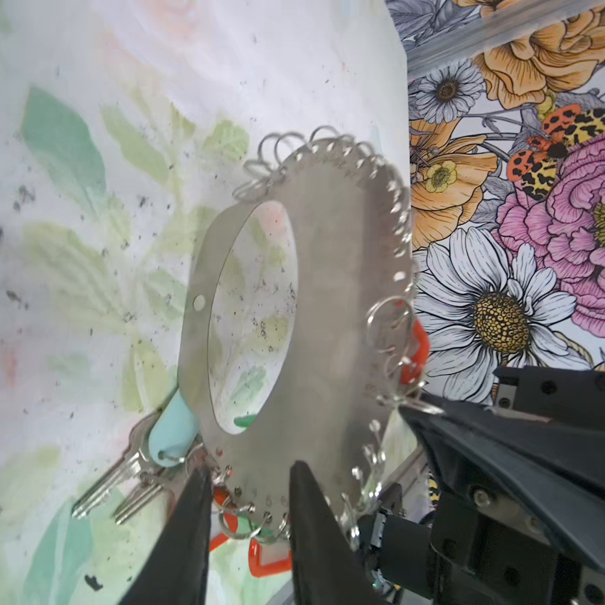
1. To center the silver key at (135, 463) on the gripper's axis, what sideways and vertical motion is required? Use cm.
Left 5.8 cm, then down 6.2 cm
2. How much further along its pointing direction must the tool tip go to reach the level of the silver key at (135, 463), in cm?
5.7 cm
